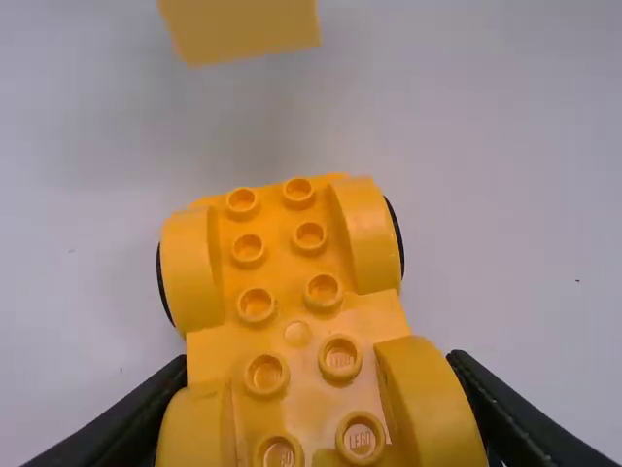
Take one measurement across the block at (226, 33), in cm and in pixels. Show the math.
Real size ≈ 3.3 cm
Edge pixels: (170, 33), (321, 33)
Size in the image = 321 - 170 = 151 px
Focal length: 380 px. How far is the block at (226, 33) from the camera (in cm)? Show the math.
Distance = focal length · real size / size in the image = 380 · 3.3 / 151 = 8.3 cm
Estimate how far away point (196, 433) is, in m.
0.066
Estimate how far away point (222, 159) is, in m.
0.152
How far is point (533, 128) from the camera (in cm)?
15.8
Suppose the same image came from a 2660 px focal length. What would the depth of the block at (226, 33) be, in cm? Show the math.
Distance = focal length · real size / size in the image = 2660 · 3.3 / 151 = 58.1 cm
